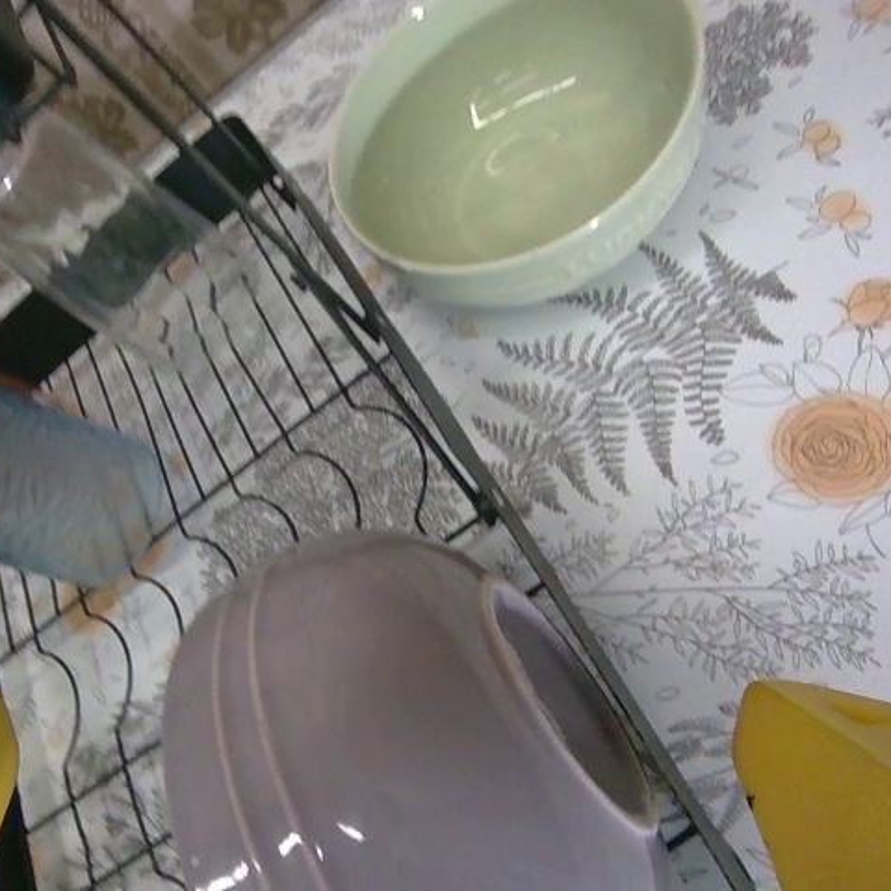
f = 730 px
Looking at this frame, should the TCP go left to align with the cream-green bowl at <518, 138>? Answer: No
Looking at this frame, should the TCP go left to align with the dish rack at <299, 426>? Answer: Yes
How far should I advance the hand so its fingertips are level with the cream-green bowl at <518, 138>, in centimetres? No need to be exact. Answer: Around 33 centimetres
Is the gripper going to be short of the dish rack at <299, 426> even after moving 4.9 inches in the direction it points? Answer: Yes
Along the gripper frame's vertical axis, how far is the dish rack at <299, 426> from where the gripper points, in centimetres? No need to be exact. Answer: Down: 8 centimetres
